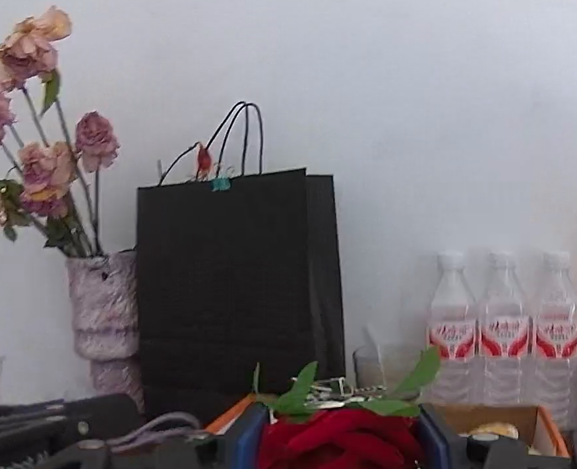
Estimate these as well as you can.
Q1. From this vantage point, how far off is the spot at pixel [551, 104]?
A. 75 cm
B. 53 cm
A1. B. 53 cm

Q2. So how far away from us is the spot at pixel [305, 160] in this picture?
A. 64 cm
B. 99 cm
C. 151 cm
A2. A. 64 cm

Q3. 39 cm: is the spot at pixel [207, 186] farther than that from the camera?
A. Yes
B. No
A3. A. Yes

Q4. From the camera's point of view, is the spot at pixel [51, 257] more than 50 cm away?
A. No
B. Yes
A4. B. Yes

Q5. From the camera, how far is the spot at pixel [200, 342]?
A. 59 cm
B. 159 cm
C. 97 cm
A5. A. 59 cm

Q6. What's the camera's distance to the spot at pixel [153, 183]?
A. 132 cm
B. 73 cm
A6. B. 73 cm

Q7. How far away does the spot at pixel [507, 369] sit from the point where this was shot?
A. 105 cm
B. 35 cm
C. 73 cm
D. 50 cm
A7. D. 50 cm

